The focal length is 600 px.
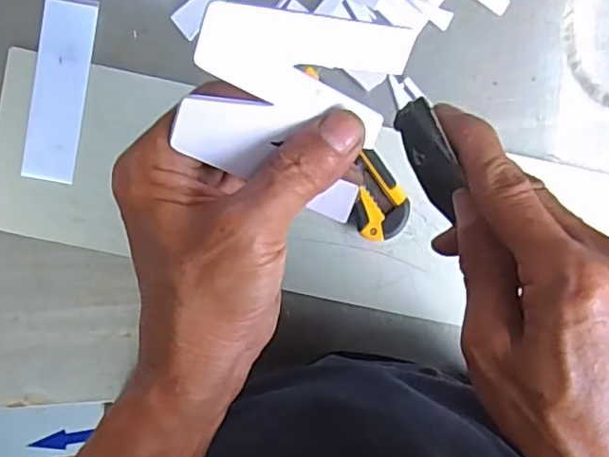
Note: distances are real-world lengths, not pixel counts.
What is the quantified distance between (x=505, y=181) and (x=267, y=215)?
9.1 cm

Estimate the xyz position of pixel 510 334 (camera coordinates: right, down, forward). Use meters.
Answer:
(0.077, 0.040, 0.227)

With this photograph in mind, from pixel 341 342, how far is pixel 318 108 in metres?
0.274

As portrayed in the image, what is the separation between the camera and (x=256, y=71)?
22.7 cm

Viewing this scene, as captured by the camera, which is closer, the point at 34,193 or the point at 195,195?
the point at 195,195

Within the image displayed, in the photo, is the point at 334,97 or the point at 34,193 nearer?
the point at 334,97

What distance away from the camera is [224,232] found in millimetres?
213

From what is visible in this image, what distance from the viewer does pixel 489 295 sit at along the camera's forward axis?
0.785ft

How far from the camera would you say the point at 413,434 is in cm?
29.5

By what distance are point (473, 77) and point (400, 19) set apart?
0.233ft

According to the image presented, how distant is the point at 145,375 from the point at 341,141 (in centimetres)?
12.1

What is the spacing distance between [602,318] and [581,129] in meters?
0.296

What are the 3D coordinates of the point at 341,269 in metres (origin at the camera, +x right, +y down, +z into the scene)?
(0.028, 0.032, 0.469)

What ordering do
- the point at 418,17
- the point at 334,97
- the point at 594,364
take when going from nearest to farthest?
the point at 594,364 < the point at 334,97 < the point at 418,17

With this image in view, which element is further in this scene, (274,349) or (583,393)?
(274,349)

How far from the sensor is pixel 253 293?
223 mm

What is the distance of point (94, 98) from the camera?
453 mm

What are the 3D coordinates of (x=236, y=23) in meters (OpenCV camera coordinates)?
(-0.025, -0.075, 0.218)

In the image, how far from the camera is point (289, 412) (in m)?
0.320

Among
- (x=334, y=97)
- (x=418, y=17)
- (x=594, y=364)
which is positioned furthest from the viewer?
(x=418, y=17)

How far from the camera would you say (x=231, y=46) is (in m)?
0.221

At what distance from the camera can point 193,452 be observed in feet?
0.851

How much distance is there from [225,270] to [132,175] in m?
0.054
